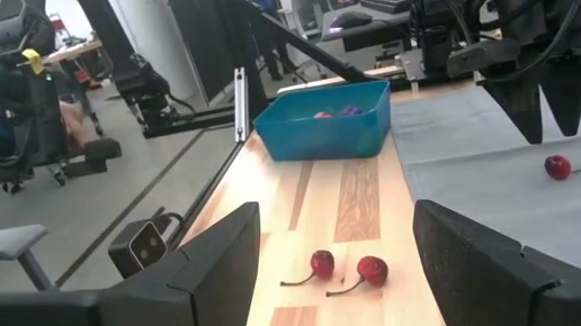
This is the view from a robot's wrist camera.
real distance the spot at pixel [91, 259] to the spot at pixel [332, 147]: 6 ft.
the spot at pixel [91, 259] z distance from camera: 7 ft.
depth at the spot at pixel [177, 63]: 13 ft.
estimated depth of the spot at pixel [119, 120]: 14 ft.
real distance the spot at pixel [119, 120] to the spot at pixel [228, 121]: 13 ft.
